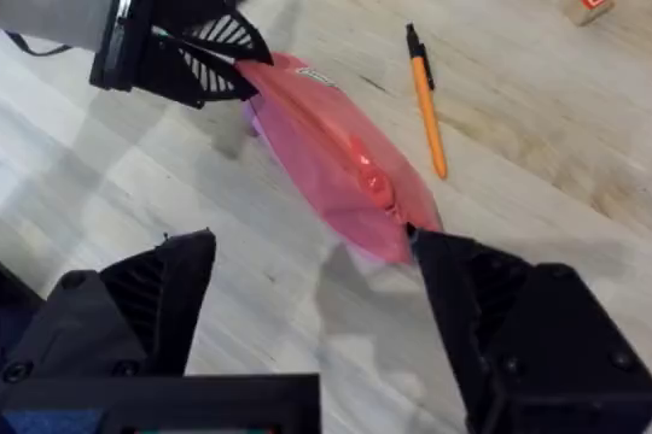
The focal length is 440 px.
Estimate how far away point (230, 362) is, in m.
0.432
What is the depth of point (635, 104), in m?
0.370
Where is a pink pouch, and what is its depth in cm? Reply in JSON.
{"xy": [357, 180], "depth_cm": 32.4}
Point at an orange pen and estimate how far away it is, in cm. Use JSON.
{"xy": [421, 70], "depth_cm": 40.0}
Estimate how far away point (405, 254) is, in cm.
36.5
